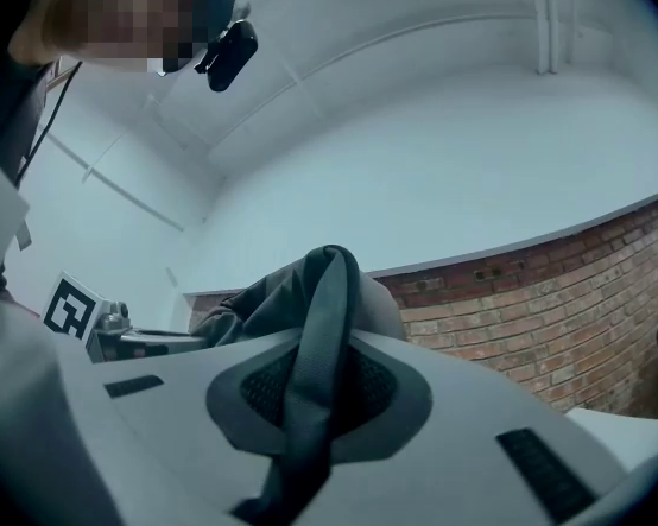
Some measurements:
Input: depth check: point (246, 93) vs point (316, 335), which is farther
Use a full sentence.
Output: Of point (246, 93) and point (316, 335), the camera is farther from point (246, 93).
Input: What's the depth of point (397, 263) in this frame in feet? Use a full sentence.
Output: Looking through the camera, point (397, 263) is about 2.2 ft away.
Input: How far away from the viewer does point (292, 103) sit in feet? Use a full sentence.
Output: Point (292, 103) lies at roughly 4.4 ft from the camera.
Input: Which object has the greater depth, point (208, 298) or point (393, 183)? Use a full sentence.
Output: Of point (208, 298) and point (393, 183), the one with the larger depth is point (208, 298).
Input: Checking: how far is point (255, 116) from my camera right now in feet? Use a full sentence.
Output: The distance from the camera to point (255, 116) is 4.7 ft.
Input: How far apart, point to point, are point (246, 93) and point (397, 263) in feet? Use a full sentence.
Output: The distance separating point (246, 93) and point (397, 263) is roughly 7.0 ft.
